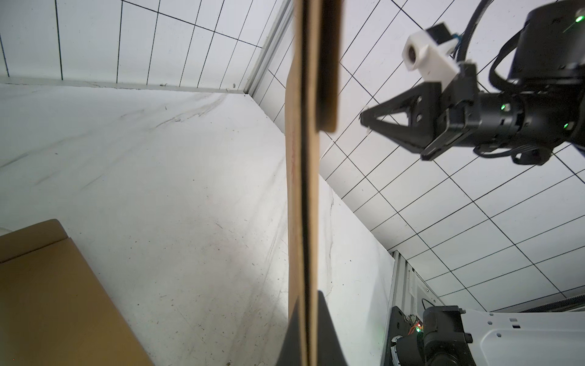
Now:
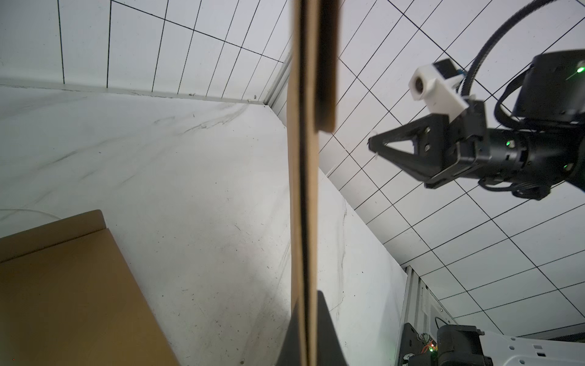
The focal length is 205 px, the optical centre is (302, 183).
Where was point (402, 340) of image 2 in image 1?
[390, 323]
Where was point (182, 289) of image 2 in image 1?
[159, 296]
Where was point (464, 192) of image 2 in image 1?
[447, 176]
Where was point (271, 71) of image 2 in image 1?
[249, 57]
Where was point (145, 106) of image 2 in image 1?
[109, 100]
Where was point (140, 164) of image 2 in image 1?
[106, 164]
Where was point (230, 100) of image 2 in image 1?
[206, 90]
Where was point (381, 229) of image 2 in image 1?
[368, 217]
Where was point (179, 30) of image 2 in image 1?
[141, 13]
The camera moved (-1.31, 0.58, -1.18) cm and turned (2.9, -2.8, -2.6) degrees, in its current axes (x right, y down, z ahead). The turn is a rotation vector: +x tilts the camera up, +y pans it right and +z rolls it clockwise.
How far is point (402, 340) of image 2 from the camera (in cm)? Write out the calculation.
In image 1: (390, 323)
Lens distortion: small, but non-square pixels can throw off triangulation
Depth by eye ≈ 44.3 cm
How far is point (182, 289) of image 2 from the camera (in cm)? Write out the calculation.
In image 1: (159, 296)
Lens distortion: small, but non-square pixels can throw off triangulation
Depth by eye ≈ 26.6 cm
